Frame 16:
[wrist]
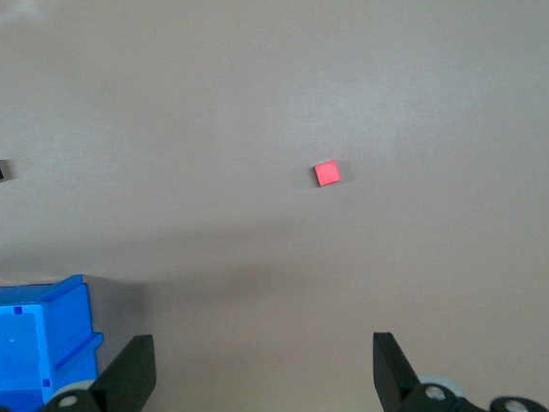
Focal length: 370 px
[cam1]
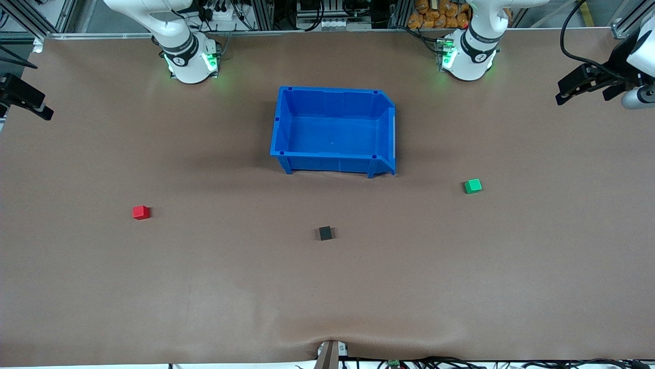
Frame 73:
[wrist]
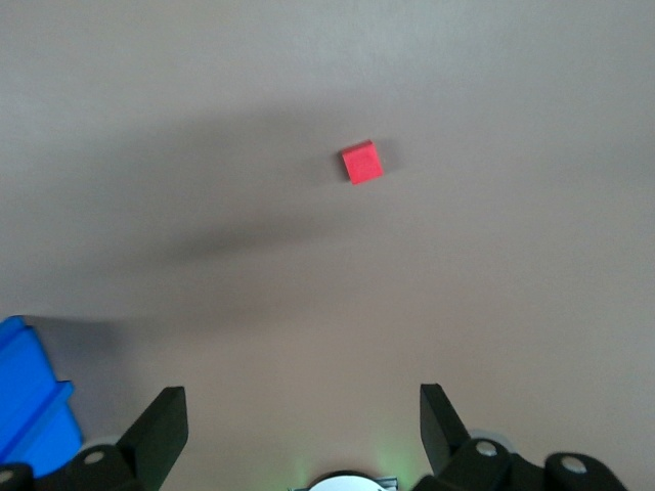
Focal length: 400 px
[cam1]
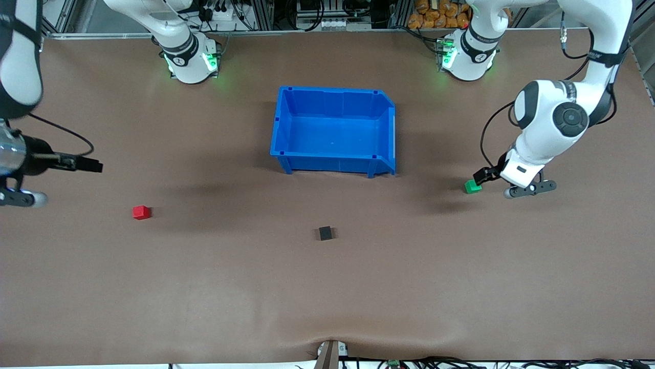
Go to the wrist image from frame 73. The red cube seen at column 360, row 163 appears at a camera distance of 17 inches.
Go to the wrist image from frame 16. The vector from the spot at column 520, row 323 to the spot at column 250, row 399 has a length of 21 inches.
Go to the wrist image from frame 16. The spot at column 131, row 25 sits 26 inches from the camera.
